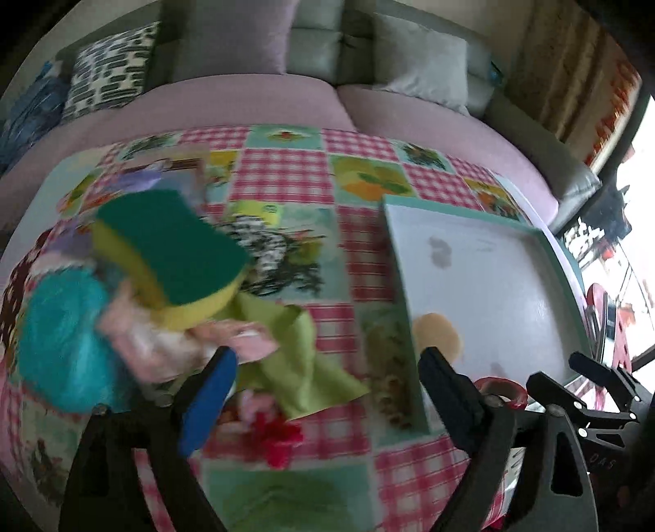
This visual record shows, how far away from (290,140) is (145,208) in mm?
290

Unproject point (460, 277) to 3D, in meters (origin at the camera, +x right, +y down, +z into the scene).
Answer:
(0.145, -0.005, 0.244)

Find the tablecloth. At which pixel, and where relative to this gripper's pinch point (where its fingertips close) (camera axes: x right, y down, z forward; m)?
(283,180), offset (-0.053, -0.159, 0.158)

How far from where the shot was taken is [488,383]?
17.0 centimetres

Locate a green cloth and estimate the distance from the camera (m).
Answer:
(298, 360), 0.162 m

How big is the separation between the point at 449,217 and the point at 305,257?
18.6cm

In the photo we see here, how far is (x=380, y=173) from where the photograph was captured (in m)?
0.332

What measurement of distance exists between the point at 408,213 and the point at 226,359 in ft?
0.808

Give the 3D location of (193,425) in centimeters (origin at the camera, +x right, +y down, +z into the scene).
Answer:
(-4.3, 4.7, 6.3)

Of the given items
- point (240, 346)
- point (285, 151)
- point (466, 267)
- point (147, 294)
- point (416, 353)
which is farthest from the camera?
point (285, 151)

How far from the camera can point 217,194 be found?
0.261 metres

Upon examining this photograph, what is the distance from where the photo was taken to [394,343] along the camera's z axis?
199 millimetres

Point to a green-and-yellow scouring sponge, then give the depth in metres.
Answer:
(172,254), 0.113 metres

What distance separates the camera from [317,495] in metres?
0.126

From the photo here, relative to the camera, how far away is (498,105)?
75.8cm

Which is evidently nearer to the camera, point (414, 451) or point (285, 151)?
point (414, 451)

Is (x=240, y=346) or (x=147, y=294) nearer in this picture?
(x=147, y=294)

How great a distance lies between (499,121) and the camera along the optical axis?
2.485ft

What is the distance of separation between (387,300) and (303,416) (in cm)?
12.2

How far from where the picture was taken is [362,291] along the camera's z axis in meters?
0.221
